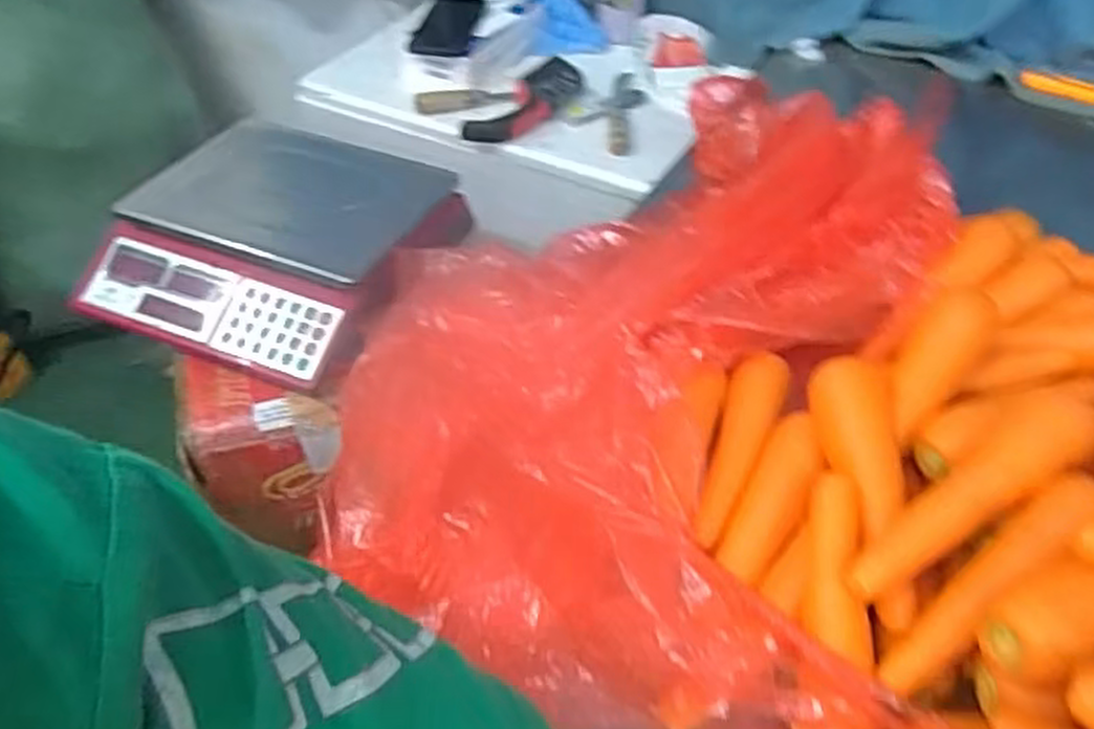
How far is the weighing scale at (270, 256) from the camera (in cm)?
86.8
